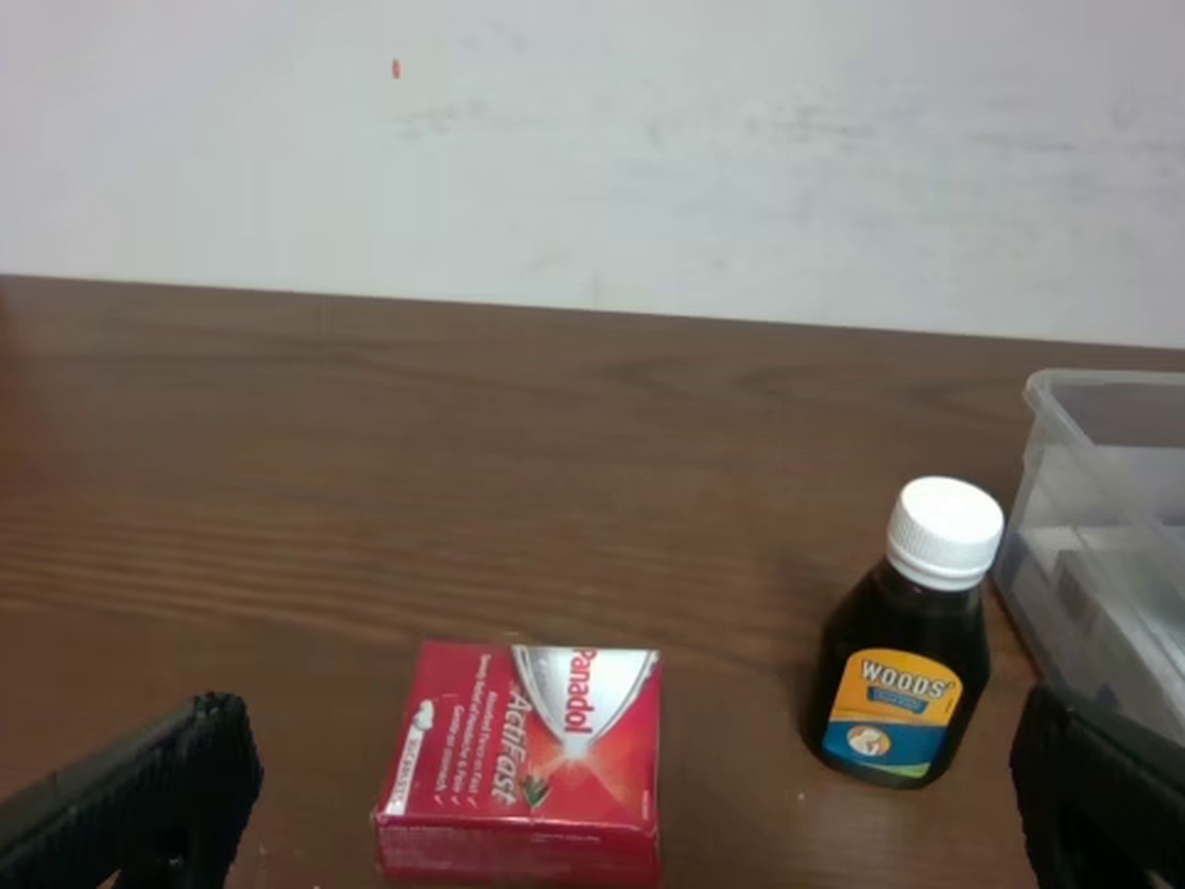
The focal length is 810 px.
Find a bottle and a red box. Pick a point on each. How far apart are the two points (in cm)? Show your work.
Bottle: pixel (902, 650), depth ~ 24.6 cm
Red box: pixel (519, 801), depth ~ 23.8 cm
Difference in the image plane ~ 12.4 cm
Depth difference = 24.6 - 23.8 = 0.8 cm
Straight-line distance = sqrt(difference in the image plane**2 + depth difference**2) = sqrt(12.4**2 + 0.8**2) = 12.4 cm
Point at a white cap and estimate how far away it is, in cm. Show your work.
Location: (946, 522)
Edges: (926, 587), (961, 481)
Size in the image = sqrt((961 - 926)**2 + (587 - 481)**2) = 112 px
True size ~ 3.4 cm
Distance = focal length * true size / size in the image = 810 * 3.4 / 112 = 24.6 cm
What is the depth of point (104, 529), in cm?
38.5
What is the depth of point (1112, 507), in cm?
29.2
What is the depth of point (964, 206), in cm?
56.2
